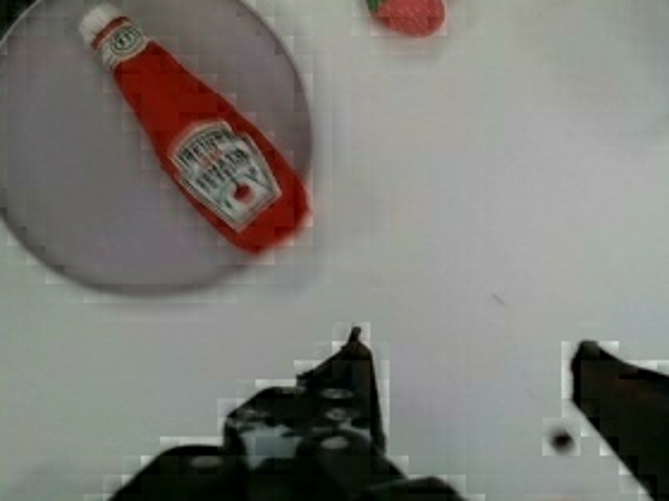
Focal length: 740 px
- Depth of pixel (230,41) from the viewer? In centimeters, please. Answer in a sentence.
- As far as I can tell, pixel (230,41) is 53.7 centimeters from the camera.
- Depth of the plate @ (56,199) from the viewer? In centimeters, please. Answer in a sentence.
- As far as I can tell, the plate @ (56,199) is 53.2 centimeters from the camera.
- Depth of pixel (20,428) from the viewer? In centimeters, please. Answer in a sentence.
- As far as I can tell, pixel (20,428) is 53.6 centimeters from the camera.
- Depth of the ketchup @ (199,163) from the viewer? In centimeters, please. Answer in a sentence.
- As far as I can tell, the ketchup @ (199,163) is 47.3 centimeters from the camera.
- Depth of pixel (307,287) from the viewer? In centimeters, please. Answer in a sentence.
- As far as I can tell, pixel (307,287) is 54.5 centimeters from the camera.
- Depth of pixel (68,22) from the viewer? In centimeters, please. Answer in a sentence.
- As far as I can tell, pixel (68,22) is 52.9 centimeters from the camera.
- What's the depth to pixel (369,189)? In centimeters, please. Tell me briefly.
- The camera depth at pixel (369,189) is 54.9 centimeters.
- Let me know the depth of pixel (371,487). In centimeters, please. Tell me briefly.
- The camera depth at pixel (371,487) is 9.2 centimeters.
